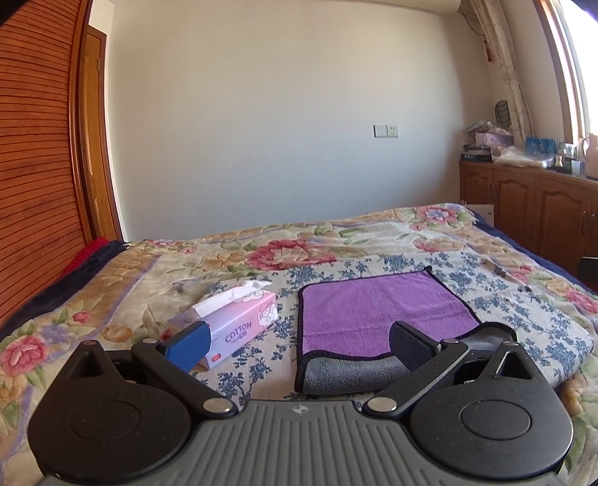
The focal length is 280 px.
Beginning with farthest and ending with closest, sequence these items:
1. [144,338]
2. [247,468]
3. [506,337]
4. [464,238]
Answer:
[464,238] → [144,338] → [506,337] → [247,468]

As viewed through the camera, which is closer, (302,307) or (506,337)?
(506,337)

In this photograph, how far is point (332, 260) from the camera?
75.8 cm

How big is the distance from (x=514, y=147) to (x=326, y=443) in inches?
75.78

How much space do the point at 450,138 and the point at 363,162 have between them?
0.71 metres

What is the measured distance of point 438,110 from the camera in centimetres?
158.2

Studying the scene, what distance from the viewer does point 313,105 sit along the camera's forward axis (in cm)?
156.5

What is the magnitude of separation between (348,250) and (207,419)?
0.79m

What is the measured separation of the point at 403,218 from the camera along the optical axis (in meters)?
1.03

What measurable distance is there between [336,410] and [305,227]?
3.200ft

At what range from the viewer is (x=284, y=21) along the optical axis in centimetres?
132.6

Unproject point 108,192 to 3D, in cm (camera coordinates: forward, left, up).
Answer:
(154.1, 132.9, 46.0)

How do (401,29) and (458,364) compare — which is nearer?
(458,364)

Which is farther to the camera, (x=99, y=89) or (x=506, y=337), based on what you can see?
(x=99, y=89)

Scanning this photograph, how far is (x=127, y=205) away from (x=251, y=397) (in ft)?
6.29

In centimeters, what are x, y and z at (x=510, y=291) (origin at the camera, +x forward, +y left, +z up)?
(42.2, -40.0, -6.3)

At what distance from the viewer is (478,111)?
1.57 m

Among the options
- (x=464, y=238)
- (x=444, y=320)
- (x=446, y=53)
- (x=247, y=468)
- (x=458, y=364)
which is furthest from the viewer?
(x=446, y=53)

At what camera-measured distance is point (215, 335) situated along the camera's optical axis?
0.35 metres

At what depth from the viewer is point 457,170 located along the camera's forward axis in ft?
5.69

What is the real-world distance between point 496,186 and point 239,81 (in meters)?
1.73

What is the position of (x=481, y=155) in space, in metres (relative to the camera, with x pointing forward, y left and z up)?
(1.473, -1.190, 0.686)

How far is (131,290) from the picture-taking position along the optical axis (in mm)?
611
